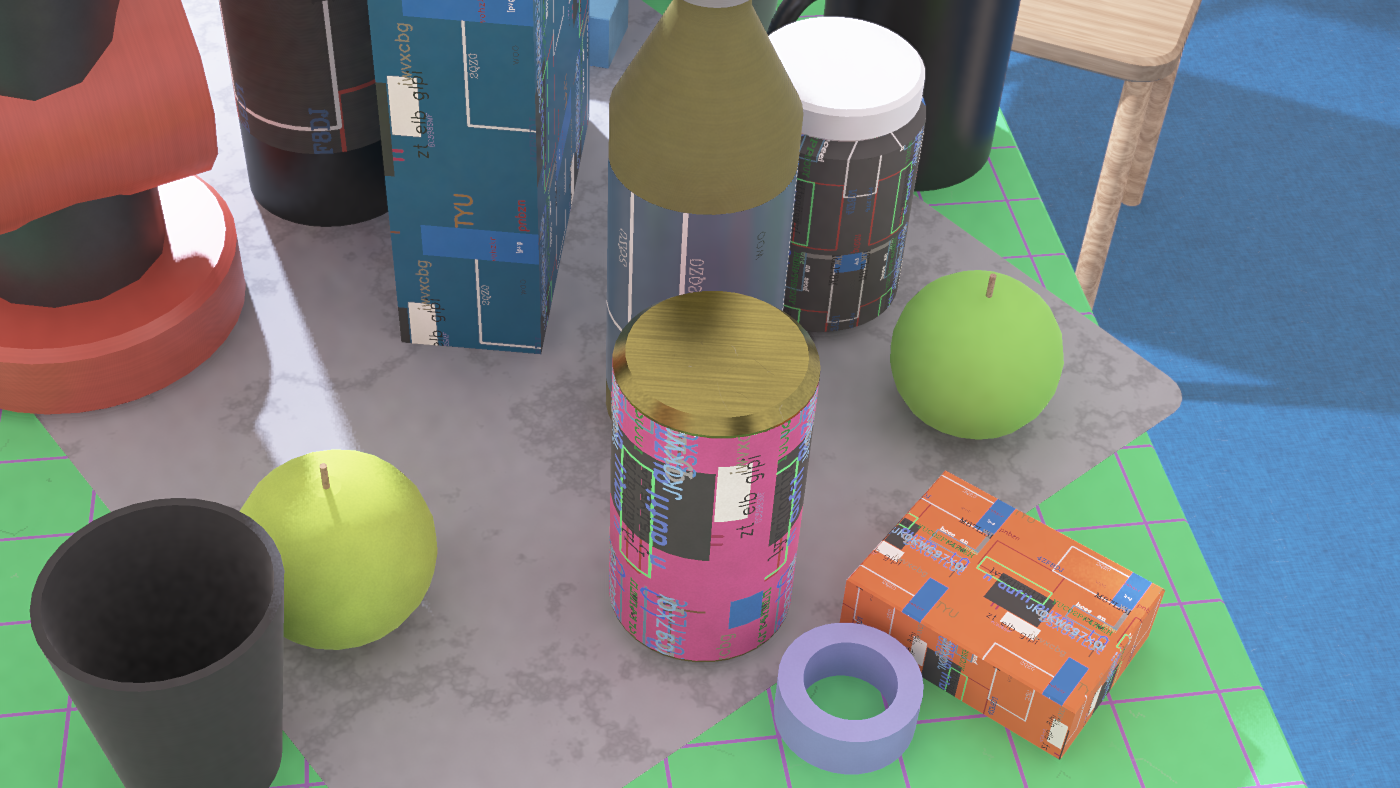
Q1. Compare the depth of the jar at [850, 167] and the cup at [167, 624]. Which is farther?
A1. The jar is the more distant one.

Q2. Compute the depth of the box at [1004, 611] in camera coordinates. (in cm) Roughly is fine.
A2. Its depth is about 61cm.

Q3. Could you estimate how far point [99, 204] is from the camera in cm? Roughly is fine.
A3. About 67cm from the camera.

